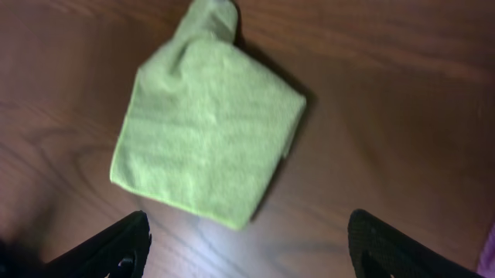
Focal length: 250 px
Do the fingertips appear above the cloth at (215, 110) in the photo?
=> no
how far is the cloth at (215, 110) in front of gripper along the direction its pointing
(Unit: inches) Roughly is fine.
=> roughly 8 inches
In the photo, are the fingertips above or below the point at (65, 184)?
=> below
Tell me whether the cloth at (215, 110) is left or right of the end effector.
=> left
